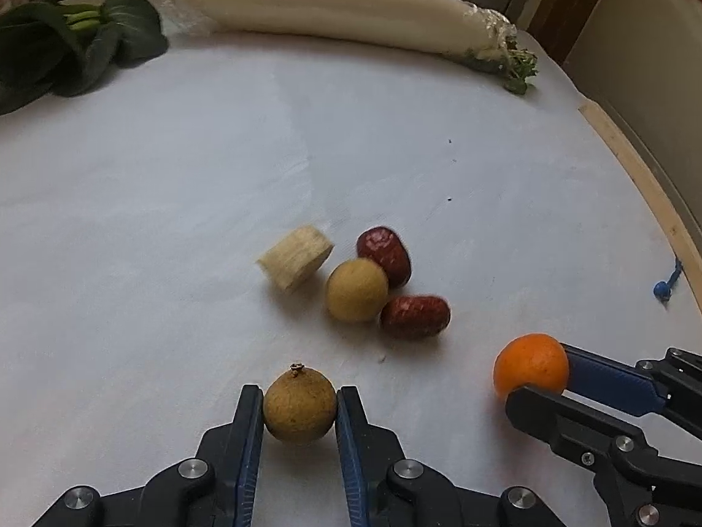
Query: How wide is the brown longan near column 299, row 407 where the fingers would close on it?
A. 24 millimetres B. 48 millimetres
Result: A.
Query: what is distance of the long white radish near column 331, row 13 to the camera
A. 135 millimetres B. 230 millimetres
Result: B.
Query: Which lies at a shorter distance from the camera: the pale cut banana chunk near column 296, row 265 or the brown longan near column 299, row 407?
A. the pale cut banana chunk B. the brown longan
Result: B.
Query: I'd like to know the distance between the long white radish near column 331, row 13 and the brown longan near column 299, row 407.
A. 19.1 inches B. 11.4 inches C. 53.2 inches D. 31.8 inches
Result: B.
